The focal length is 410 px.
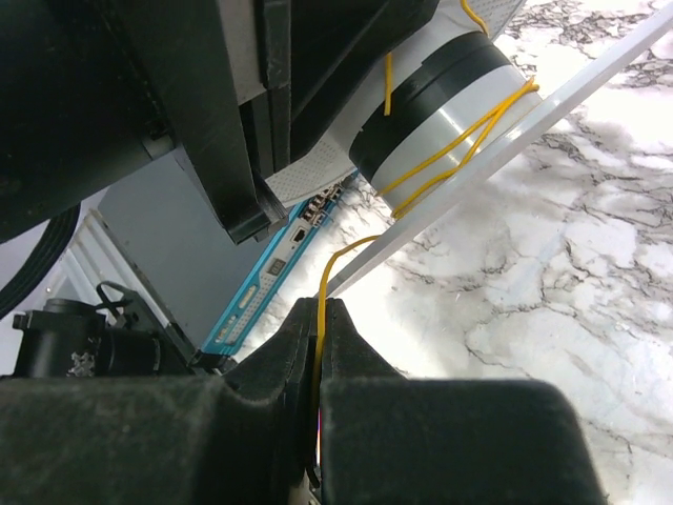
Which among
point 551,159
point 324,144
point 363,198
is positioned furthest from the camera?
point 363,198

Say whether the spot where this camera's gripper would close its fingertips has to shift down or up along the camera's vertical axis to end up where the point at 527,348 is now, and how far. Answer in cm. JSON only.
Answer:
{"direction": "down", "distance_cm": 4.3}

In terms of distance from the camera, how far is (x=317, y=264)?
0.381 meters

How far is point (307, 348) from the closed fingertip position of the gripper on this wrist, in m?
0.053

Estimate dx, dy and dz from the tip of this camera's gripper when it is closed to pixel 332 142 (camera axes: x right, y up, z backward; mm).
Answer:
(3, 73, -48)

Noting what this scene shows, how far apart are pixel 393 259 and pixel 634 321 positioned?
0.168 m

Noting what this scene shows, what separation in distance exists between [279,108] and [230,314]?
300mm

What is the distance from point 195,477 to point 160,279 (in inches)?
16.85

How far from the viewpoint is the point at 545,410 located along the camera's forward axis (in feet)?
0.105

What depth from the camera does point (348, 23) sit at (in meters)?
0.108

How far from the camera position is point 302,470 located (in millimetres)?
74

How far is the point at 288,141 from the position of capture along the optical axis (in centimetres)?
10.7

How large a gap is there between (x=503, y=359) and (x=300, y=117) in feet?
0.750

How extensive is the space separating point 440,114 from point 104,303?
0.465 m

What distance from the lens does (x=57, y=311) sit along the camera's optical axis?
0.354 m

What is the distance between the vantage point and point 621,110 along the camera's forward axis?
0.925ft

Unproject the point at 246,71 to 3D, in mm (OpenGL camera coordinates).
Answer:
(-15, 29, -65)

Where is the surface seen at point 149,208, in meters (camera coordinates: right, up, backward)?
(-0.214, 0.052, -0.464)

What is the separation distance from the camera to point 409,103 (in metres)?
0.161

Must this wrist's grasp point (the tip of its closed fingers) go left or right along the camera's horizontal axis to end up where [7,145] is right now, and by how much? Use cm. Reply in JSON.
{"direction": "left", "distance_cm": 4.0}

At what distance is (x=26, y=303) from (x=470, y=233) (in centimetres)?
66.6

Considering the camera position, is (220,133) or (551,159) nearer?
(220,133)

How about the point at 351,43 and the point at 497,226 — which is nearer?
the point at 351,43

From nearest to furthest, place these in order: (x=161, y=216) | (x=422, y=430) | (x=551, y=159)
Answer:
(x=422, y=430) → (x=551, y=159) → (x=161, y=216)

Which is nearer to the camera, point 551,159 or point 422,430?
point 422,430

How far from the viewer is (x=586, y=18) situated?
312mm

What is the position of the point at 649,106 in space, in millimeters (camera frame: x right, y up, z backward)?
(208, 99, -274)
